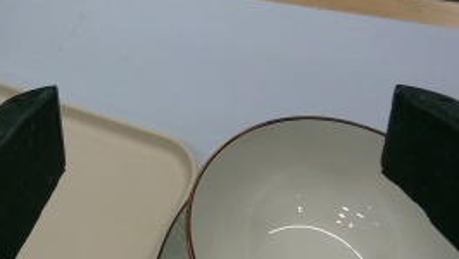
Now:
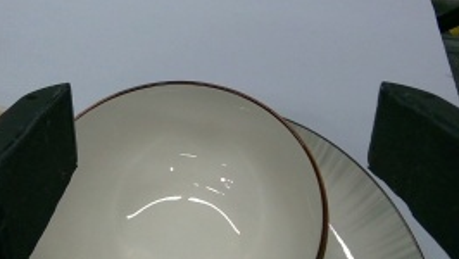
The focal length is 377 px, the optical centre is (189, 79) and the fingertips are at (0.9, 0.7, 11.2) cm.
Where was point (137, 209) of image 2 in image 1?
[265, 235]
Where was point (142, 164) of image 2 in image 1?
[271, 196]
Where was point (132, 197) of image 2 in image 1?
[261, 225]
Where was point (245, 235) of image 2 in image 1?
out of view
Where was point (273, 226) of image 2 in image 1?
out of view
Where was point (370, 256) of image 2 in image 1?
out of view
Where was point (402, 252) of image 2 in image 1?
out of view
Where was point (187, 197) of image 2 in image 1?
[312, 229]
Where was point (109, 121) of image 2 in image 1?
[246, 153]
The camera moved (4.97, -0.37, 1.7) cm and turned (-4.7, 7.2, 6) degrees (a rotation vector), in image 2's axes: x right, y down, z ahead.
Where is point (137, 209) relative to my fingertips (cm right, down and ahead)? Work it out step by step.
Same point in image 1: (265, 235)
Lens distortion: small
Without the rotation = (265, 235) rotated by (4.7, -7.2, -6) degrees = (229, 191)
Disparity in x = 229 − 137 = 92 px
Pixels from centre = 229 − 189 = 40 px
Depth = (focal length × move right − pixels from centre × move ahead) / disparity = (377 × 4.97 − 40 × 1.7) / 92 = (1873.69 − 68) / 92 = 1805.69 / 92 = 19.6 cm
Right of the camera = (x − centre x) × depth / focal length = (137 − 189) × 19.6 / 377 = -2.7 cm
Down from the camera = (y − centre y) × depth / focal length = (209 − 79) × 19.6 / 377 = 6.8 cm
From the fingertips = (right, down, depth) − fingertips = (-2.7, 6.8, 19.6) − (0.9, 0.7, 11.2) = (-3.6, 6.1, 8.4) cm
If I closed now, would that point be between the fingertips? no
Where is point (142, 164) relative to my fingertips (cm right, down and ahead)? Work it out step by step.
Same point in image 1: (271, 196)
Lens distortion: small
Without the rotation = (271, 196) rotated by (4.7, -7.2, -6) degrees = (231, 155)
Disparity in x = 231 − 142 = 89 px
Pixels from centre = 231 − 189 = 42 px
Depth = (focal length × move right − pixels from centre × move ahead) / disparity = (377 × 4.97 − 42 × 1.7) / 89 = (1873.69 − 71.4) / 89 = 1802.29 / 89 = 20.3 cm
Right of the camera = (x − centre x) × depth / focal length = (142 − 189) × 20.3 / 377 = -2.5 cm
Down from the camera = (y − centre y) × depth / focal length = (164 − 79) × 20.3 / 377 = 4.6 cm
From the fingertips = (right, down, depth) − fingertips = (-2.5, 4.6, 20.3) − (0.9, 0.7, 11.2) = (-3.4, 3.9, 9.1) cm
If I closed now, would that point be between the fingertips? no
